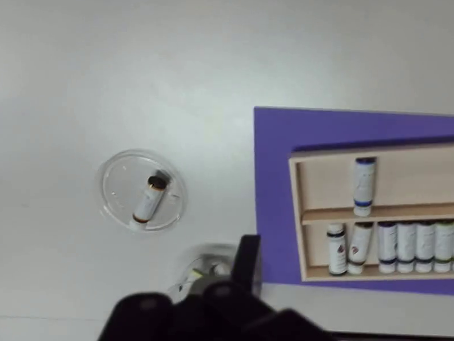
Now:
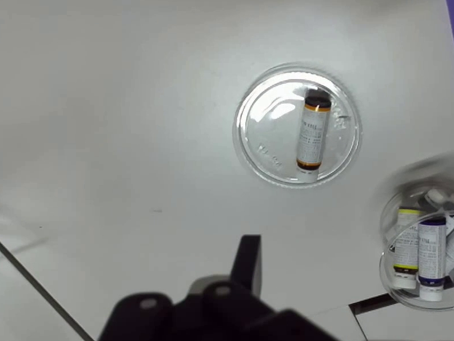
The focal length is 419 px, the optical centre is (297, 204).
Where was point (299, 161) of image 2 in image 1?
[133, 214]
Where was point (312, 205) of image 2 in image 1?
[138, 245]
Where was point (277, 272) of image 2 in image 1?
[98, 282]
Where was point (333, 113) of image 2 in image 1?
[168, 192]
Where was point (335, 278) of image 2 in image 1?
hidden
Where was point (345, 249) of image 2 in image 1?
[153, 283]
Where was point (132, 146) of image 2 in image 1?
[19, 156]
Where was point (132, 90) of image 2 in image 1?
[33, 122]
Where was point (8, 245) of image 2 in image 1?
out of view
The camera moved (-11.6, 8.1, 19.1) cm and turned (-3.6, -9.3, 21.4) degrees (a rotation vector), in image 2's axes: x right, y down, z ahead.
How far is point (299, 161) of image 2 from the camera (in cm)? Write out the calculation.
Match in image 1: (133, 214)
Lens distortion: small
Without the rotation = (133, 214) rotated by (3.6, 9.3, -21.4) degrees = (216, 232)
Shift in x = 216 − 299 = -83 px
Pixels from centre = 216 − 297 = -81 px
Depth = (focal length × move right − pixels from centre × move ahead) ÷ shift = (419 × (-11.6) − (-81) × 19.1) ÷ (-83) = (-4860.4 − (-1547.1)) ÷ (-83) = -3313.3 ÷ (-83) = 39.9 cm
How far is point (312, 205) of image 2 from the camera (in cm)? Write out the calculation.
Match in image 1: (138, 245)
Lens distortion: small
Without the rotation = (138, 245) rotated by (3.6, 9.3, -21.4) degrees = (231, 258)
Shift in x = 231 − 312 = -81 px
Pixels from centre = 231 − 297 = -66 px
Depth = (focal length × move right − pixels from centre × move ahead) ÷ shift = (419 × (-11.6) − (-66) × 19.1) ÷ (-81) = (-4860.4 − (-1260.6)) ÷ (-81) = -3599.8 ÷ (-81) = 44.4 cm
